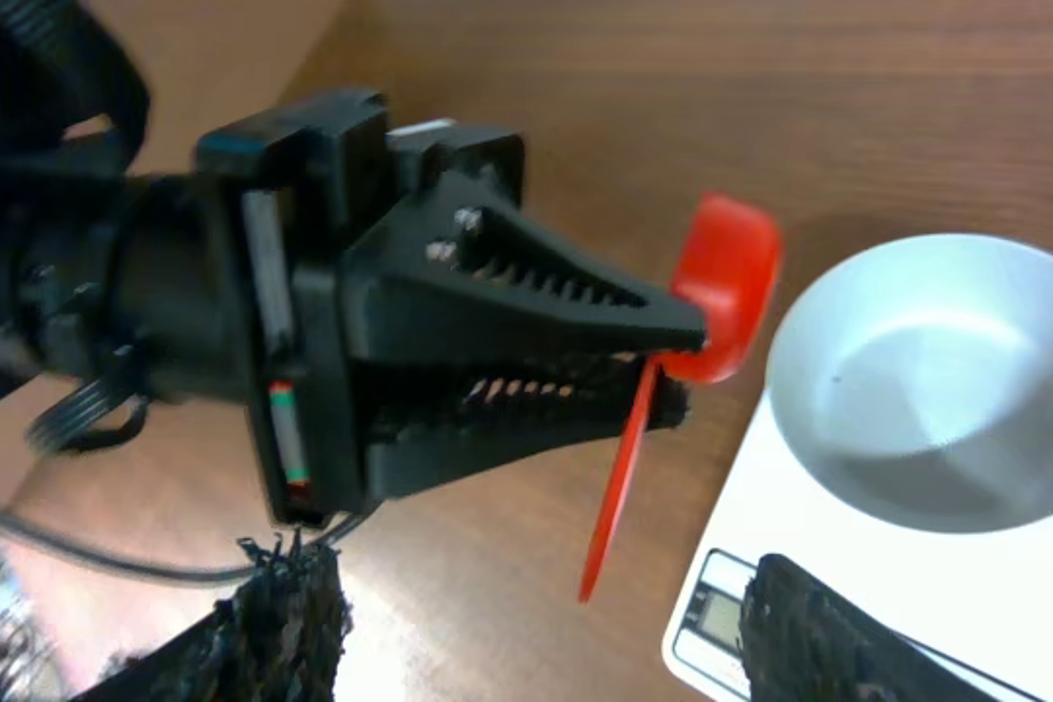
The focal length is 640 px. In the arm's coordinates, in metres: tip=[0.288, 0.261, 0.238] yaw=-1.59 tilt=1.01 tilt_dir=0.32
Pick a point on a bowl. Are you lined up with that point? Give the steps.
Bowl: at (960, 357)
Where the gripper would land if lowered vertically: (805, 657)
Gap right in the picture ≈ 0.089 m
Gap up in the picture ≈ 0.113 m
Picture right, in the arm's axes = (cos(yaw), sin(yaw)) = (cos(-1.59), sin(-1.59)) = (-0.019, -1.000)
Picture up, in the arm's axes = (-sin(yaw), cos(yaw)) = (1.000, -0.019)
Move = gap right · picture right + gap up · picture up = 0.089 · (-0.019, -1.000) + 0.113 · (1.000, -0.019) = (0.111, -0.091) m
New position = tip + move = (0.288, 0.261) + (0.111, -0.091) = (0.399, 0.170) m
Distance to move = √(0.111² + (-0.091)²) = 0.144 m
Lined up (within 0.02 m)? 0.144 ≥ 0.02, so no
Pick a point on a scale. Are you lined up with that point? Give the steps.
Scale: at (1009, 601)
Where the gripper would land if lowered vertically: (805, 657)
Gap right in the picture ≈ 0.082 m
Gap up in the picture ≈ 0.018 m
Picture right, in the arm's axes = (cos(yaw), sin(yaw)) = (cos(-1.59), sin(-1.59)) = (-0.019, -1.000)
Picture up, in the arm's axes = (-sin(yaw), cos(yaw)) = (1.000, -0.019)
Move = gap right · picture right + gap up · picture up = 0.082 · (-0.019, -1.000) + 0.018 · (1.000, -0.019) = (0.016, -0.082) m
New position = tip + move = (0.288, 0.261) + (0.016, -0.082) = (0.304, 0.179) m
Distance to move = √(0.016² + (-0.082)²) = 0.084 m
Lined up (within 0.02 m)? 0.084 ≥ 0.02, so no
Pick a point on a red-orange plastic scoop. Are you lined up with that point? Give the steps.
Red-orange plastic scoop: at (732, 256)
Where the gripper would land if lowered vertically: (805, 657)
Gap right in the picture ≈ 0.025 m, ignoring height (the point only appears left of the landing spot because of the viewpoint)
Gap up in the picture ≈ 0.088 m
Picture right, in the arm's axes = (cos(yaw), sin(yaw)) = (cos(-1.59), sin(-1.59)) = (-0.019, -1.000)
Picture up, in the arm's axes = (-sin(yaw), cos(yaw)) = (1.000, -0.019)
Move = gap right · picture right + gap up · picture up = 0.025 · (-0.019, -1.000) + 0.088 · (1.000, -0.019) = (0.088, -0.027) m
New position = tip + move = (0.288, 0.261) + (0.088, -0.027) = (0.376, 0.234) m
Distance to move = √(0.088² + (-0.027)²) = 0.092 m
Lined up (within 0.02 m)? 0.092 ≥ 0.02, so no
